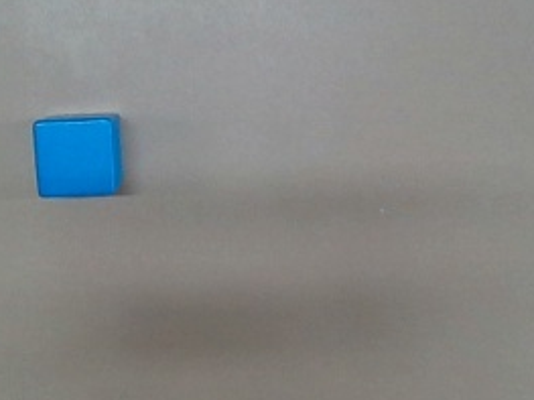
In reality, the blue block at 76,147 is 2.2 inches wide.
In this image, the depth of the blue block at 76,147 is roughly 19.6 inches.
